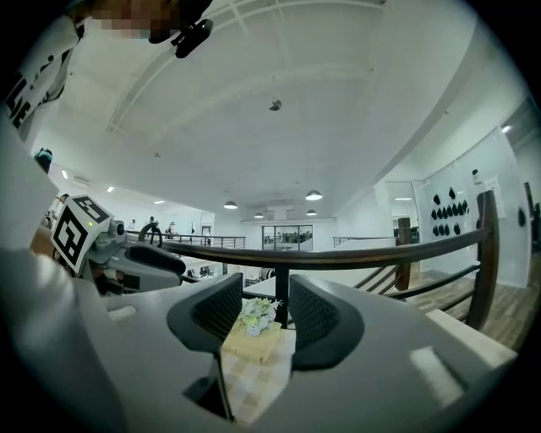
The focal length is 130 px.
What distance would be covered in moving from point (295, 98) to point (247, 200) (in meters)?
4.677

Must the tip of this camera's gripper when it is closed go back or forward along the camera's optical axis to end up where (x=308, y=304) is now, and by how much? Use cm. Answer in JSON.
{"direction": "back", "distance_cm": 3.0}

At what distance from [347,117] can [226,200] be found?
5543mm

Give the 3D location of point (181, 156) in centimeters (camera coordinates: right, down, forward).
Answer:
(-266.2, -169.4, 324.7)

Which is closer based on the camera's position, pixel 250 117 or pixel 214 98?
pixel 214 98

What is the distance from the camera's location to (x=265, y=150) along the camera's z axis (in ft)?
10.803

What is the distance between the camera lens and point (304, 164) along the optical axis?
376.4 cm

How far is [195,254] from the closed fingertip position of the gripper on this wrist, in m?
0.757

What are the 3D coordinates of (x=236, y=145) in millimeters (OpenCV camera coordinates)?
(-857, -1772, 3060)

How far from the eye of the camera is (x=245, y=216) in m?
7.016

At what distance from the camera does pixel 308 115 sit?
2267 millimetres

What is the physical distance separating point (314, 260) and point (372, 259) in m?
0.244

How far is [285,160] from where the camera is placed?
11.877 feet

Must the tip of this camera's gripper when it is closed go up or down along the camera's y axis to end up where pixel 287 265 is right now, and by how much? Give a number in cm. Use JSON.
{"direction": "down", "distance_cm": 18.1}

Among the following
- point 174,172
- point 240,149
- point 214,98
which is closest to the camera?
point 214,98

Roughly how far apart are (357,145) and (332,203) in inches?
131.60

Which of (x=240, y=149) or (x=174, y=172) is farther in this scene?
(x=174, y=172)

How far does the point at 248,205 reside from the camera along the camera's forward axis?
256.24 inches

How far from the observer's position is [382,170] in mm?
1756

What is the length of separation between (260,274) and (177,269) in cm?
714.8

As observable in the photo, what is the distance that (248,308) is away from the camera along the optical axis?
0.346 meters

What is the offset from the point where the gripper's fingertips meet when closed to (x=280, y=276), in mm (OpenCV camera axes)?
(57, 231, 427)

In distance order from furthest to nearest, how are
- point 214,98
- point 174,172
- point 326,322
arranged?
point 174,172 > point 214,98 > point 326,322

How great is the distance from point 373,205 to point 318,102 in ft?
8.732

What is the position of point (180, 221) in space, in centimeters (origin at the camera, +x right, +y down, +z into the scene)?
(-448.0, 43.4, 569.6)

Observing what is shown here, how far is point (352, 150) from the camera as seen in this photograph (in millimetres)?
2695

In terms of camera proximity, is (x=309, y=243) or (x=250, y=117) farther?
(x=309, y=243)
